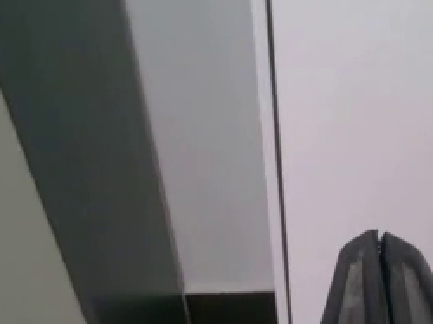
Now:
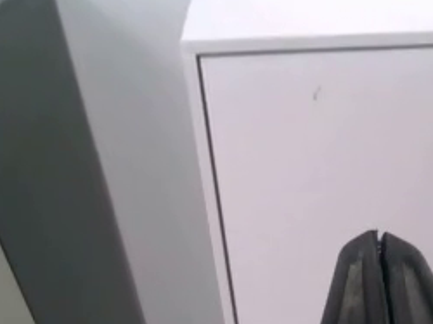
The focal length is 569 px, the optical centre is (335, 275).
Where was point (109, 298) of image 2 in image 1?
[117, 127]
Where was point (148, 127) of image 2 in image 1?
out of view
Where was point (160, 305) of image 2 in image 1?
[184, 171]
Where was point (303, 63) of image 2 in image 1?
out of view
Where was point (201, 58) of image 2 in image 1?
out of view
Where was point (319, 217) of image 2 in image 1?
out of view
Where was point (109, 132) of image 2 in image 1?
out of view
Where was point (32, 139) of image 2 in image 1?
out of view
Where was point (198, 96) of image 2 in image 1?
out of view
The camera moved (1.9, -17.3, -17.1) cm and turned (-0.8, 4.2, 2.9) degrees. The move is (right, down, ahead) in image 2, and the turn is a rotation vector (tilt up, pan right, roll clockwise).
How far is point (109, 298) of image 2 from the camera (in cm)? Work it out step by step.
In image 1: (117, 127)
Lens distortion: small
Corrected for the turn = (117, 127) rotated by (0.8, -4.2, -2.9) degrees = (59, 126)
Disparity in y = 126 - 298 = -172 px
Pixels from centre = 126 - 275 = -149 px
Depth = (focal length * move down - pixels from centre * move ahead) / disparity = (569 * (-17.3) - (-149) * (-17.1)) / (-172) = (-9843.7 - 2547.9) / (-172) = -12391.6 / (-172) = 72.0 cm
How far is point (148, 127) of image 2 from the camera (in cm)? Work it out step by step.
In image 1: out of view, so can't triangulate
Depth: about 69.2 cm
